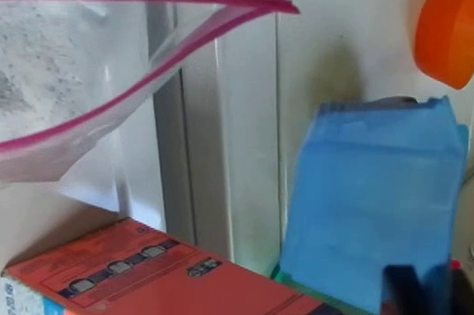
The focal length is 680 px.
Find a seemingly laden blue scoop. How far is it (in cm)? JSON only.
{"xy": [380, 169], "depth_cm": 17.8}
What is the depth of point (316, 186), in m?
0.184
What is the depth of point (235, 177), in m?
0.576
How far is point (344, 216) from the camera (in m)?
0.181
